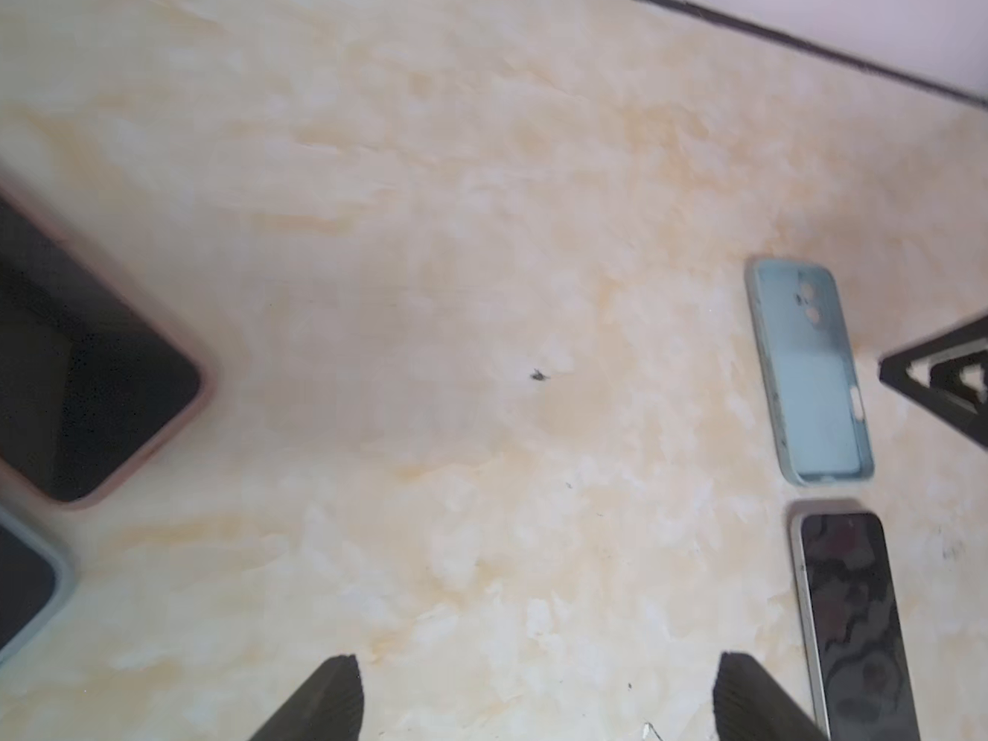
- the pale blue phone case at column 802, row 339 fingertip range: 337mm
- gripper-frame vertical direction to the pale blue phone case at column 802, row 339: down
